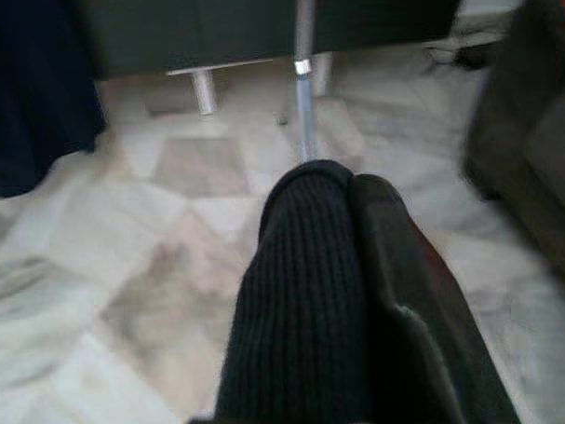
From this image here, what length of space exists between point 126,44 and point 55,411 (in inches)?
32.16

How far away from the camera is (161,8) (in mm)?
881

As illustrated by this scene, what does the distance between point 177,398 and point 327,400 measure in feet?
2.466

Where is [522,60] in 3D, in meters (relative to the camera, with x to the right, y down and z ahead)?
(0.521, -0.329, 0.805)

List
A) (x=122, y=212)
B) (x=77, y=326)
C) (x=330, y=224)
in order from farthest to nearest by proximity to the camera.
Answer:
(x=122, y=212), (x=77, y=326), (x=330, y=224)

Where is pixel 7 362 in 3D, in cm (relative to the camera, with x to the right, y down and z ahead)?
(-55.4, 30.3, 76.8)

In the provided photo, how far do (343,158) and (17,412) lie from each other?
945 millimetres

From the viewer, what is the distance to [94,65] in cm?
95.9

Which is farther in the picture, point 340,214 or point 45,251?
point 45,251

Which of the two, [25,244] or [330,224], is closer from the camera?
[330,224]

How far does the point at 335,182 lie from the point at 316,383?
0.041 meters

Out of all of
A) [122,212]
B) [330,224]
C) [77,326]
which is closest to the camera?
[330,224]

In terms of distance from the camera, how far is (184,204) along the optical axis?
1005mm

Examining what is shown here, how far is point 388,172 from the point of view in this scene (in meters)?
1.072

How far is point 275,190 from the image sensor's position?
99 mm

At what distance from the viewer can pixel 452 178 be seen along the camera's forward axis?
1056 mm

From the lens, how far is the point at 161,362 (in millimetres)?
761

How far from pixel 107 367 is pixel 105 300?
15.1 cm

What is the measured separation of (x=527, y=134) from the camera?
816mm

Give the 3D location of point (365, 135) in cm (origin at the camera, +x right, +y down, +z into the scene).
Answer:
(25.9, -23.8, 117.4)

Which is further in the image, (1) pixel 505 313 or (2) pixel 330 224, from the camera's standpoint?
(1) pixel 505 313

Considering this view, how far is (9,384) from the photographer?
739 mm

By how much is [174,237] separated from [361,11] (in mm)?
759
